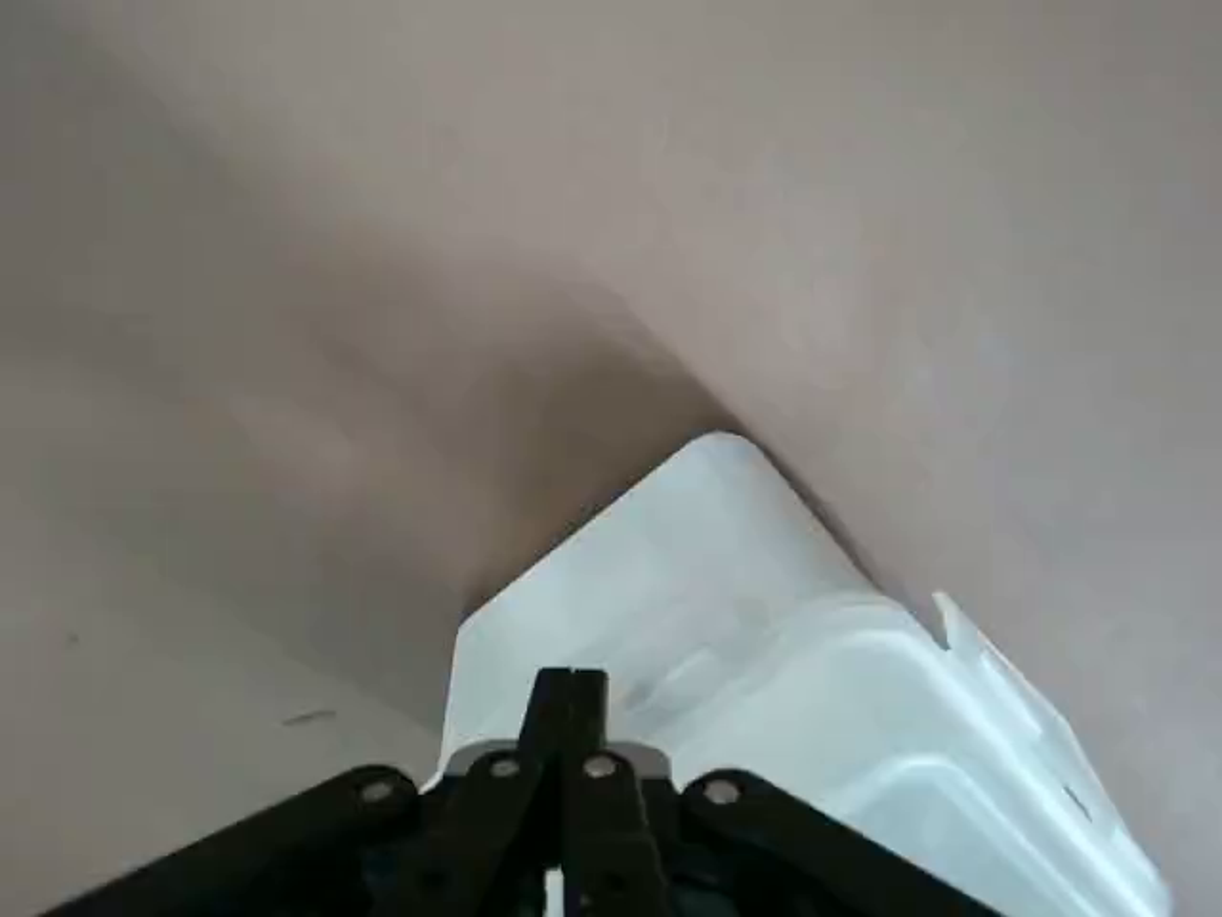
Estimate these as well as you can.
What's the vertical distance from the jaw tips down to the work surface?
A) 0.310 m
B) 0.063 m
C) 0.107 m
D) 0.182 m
C
